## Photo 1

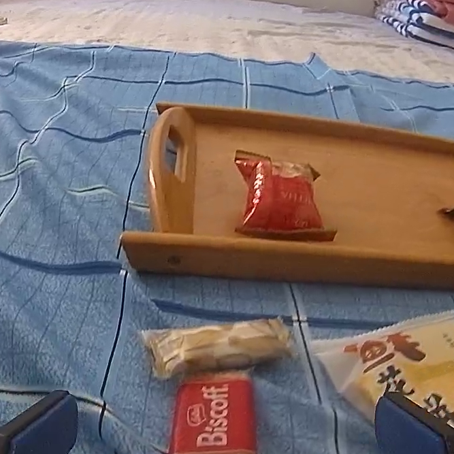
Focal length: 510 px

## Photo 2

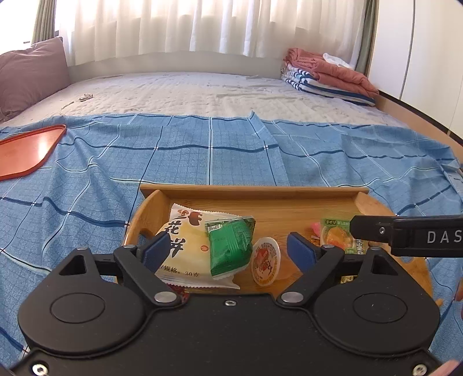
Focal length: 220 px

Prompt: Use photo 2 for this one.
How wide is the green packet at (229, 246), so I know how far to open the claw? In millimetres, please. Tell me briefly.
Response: About 37mm, judging by the image.

